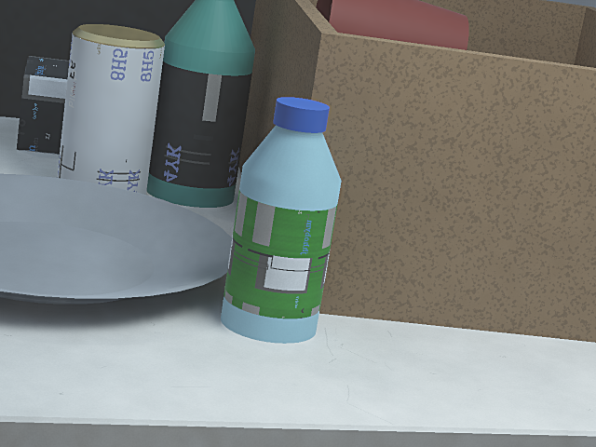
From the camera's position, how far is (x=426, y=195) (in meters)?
0.803

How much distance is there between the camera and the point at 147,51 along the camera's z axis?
940 mm

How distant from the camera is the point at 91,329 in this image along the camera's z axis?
0.737 m

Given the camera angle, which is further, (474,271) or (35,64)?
(35,64)

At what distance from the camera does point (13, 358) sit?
682 mm

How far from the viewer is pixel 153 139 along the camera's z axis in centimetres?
101.0

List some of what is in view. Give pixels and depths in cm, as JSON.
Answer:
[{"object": "bottle", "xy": [283, 229], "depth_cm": 74.0}]

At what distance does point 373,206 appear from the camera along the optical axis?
2.629ft

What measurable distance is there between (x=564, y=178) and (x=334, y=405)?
223 millimetres

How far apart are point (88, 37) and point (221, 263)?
21.6cm

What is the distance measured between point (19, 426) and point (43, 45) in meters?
0.857

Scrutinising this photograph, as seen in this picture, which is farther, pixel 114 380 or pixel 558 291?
pixel 558 291

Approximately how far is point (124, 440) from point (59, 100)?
49.2cm

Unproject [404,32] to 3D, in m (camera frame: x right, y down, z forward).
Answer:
(0.080, -0.144, 1.008)

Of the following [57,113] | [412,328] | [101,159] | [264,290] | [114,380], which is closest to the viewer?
[114,380]

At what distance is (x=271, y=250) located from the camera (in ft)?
2.441

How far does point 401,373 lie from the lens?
744 millimetres

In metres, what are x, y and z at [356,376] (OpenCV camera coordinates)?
(0.032, 0.084, 0.730)
